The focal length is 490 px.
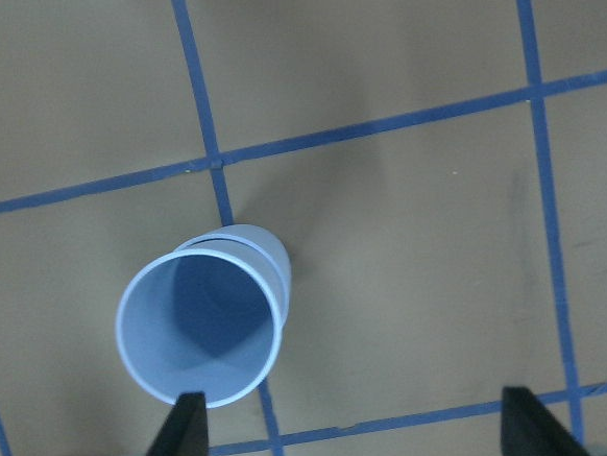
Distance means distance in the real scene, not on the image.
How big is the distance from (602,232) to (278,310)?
0.841 ft

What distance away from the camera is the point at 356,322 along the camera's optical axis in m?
0.385

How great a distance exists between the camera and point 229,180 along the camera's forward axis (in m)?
0.375

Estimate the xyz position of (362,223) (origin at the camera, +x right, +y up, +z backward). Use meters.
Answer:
(0.045, 0.003, -0.371)

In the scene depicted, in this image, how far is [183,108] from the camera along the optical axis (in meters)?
0.368

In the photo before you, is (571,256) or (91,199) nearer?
(571,256)

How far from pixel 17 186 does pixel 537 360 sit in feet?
1.425

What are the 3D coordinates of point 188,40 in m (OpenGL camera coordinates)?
(-0.085, 0.139, -0.359)

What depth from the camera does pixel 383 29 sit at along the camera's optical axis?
34.6cm

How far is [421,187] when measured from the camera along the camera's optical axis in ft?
1.190

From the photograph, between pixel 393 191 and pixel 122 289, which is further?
pixel 122 289

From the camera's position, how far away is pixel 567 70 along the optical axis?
0.340 metres

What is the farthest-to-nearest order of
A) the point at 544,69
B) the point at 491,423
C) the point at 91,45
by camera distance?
1. the point at 491,423
2. the point at 91,45
3. the point at 544,69

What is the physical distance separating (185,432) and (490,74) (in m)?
0.320

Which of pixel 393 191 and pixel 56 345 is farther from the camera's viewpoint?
pixel 56 345

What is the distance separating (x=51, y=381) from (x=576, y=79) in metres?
0.478

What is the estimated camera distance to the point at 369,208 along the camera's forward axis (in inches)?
14.52

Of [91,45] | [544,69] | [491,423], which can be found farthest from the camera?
[491,423]

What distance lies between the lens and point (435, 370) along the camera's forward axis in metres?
0.386

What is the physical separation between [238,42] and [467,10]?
0.166 metres

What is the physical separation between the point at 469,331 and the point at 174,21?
325 millimetres

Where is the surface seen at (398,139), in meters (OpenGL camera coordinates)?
(0.071, 0.066, -0.358)

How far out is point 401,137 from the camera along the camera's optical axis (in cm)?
35.8
